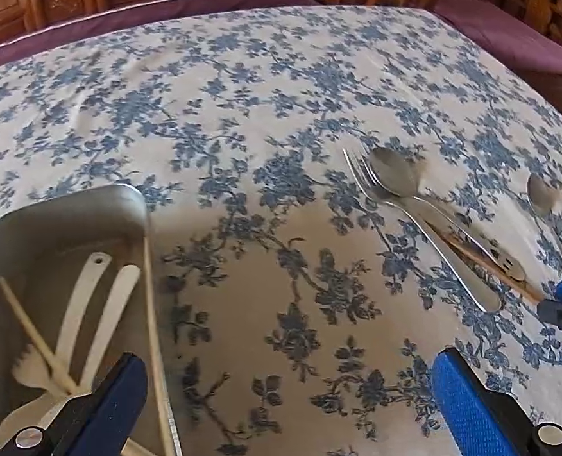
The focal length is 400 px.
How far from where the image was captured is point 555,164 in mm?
364

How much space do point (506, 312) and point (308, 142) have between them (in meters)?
0.226

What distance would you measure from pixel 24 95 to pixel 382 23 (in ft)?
1.895

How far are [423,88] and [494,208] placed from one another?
8.11 inches

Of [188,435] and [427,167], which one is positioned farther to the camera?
[427,167]

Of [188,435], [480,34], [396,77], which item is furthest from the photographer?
[480,34]

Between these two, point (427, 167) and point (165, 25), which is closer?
point (427, 167)

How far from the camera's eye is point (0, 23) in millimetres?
933

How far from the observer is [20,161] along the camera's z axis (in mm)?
344

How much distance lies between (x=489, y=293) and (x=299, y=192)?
0.547 feet

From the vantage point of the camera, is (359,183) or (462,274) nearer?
(462,274)

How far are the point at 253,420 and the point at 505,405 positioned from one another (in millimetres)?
155

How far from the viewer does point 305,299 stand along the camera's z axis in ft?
0.830

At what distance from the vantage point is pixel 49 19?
993mm

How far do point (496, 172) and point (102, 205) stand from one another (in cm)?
35.2

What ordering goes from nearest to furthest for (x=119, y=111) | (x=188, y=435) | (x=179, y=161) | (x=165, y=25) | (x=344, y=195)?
(x=188, y=435)
(x=344, y=195)
(x=179, y=161)
(x=119, y=111)
(x=165, y=25)

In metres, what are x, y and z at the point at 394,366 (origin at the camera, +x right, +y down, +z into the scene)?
(0.069, 0.084, 0.222)

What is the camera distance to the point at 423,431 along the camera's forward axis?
0.638 ft

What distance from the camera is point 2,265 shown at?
224 mm

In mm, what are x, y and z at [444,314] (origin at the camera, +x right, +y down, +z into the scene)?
(110, 58, 246)

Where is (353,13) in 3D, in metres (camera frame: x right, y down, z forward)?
(0.129, -0.391, 0.631)

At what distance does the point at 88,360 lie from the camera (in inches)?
7.79

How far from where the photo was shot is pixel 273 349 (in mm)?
230
